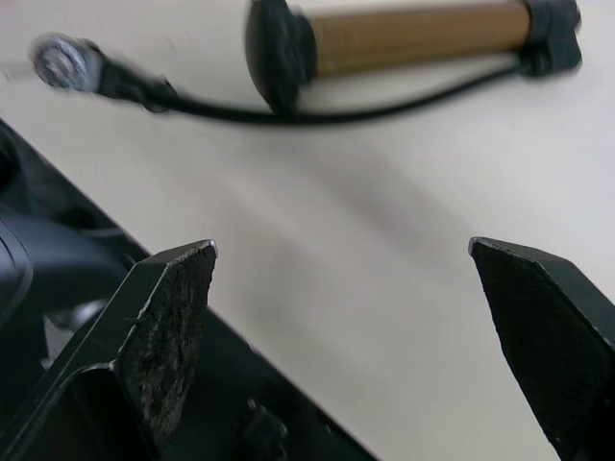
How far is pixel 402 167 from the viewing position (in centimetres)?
17.2

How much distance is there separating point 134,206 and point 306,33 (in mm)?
99

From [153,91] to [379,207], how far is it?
0.340 feet

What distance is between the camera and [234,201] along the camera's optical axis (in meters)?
0.15

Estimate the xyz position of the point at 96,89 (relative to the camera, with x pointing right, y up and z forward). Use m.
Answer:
(-0.076, 0.050, 0.135)

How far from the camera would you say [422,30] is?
175 mm

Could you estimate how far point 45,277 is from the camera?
12.24 inches

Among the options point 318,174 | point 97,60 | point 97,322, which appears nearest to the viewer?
point 97,322

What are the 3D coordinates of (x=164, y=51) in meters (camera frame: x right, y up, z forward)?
(-0.061, 0.076, 0.160)

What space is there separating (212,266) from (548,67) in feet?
0.68

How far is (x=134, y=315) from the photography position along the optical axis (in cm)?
6.1

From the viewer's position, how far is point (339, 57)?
0.17 m

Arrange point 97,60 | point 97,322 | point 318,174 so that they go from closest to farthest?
point 97,322
point 97,60
point 318,174

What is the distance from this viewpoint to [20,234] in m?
0.31

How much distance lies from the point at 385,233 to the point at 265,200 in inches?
2.08

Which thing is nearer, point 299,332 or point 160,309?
point 160,309

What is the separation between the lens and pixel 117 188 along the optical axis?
14.1cm

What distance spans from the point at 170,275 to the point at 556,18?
0.23 m

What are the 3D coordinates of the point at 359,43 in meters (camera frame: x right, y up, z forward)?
(0.024, 0.083, 0.168)

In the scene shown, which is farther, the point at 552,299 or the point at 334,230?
the point at 334,230

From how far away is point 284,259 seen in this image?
0.15 metres

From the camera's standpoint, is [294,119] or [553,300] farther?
[294,119]

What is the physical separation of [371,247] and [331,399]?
0.06 m
